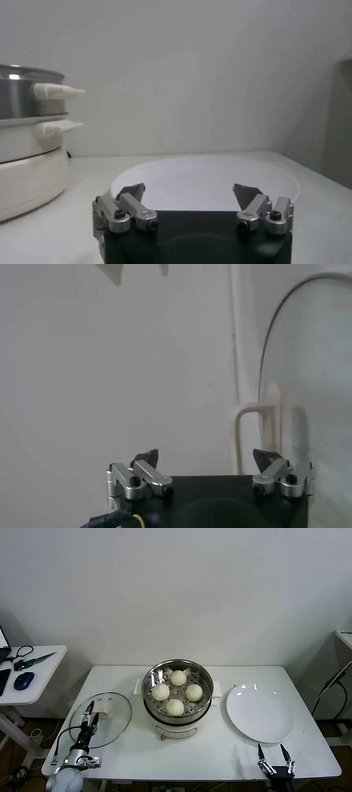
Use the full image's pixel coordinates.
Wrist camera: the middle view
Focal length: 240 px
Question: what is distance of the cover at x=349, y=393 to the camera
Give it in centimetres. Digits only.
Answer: 14.6

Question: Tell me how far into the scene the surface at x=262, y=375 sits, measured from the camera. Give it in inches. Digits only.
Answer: 12.6

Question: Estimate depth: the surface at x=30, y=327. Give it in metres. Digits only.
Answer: 0.578

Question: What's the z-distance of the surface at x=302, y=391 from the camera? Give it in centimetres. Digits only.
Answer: 20.6

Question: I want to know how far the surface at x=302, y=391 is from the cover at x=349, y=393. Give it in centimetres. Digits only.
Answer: 6.1

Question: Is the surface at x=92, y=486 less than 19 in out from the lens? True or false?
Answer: false

